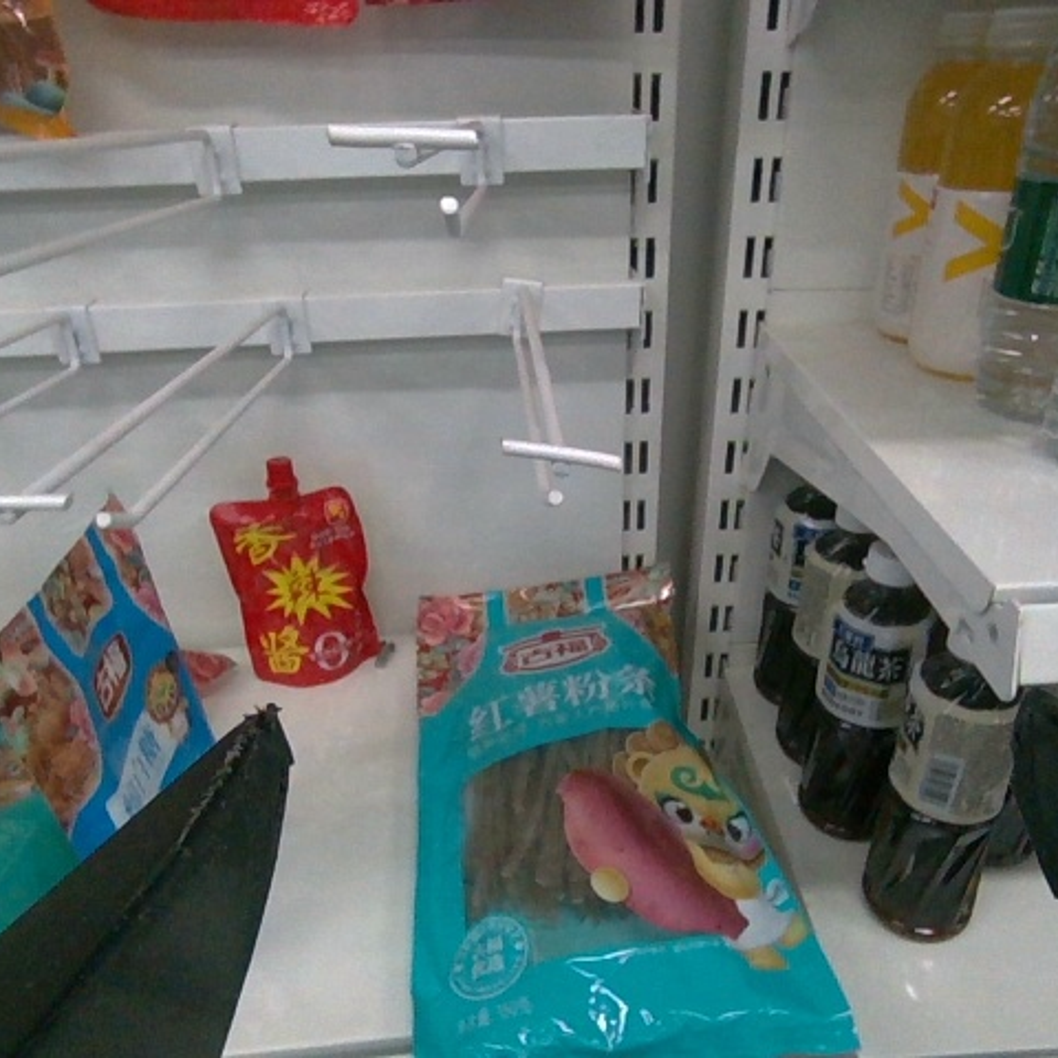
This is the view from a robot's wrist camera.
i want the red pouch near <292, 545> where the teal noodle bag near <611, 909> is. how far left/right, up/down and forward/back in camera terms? Right: 21.2 cm / down: 18.1 cm / back: 18.0 cm
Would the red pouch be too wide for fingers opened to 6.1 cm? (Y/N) Y
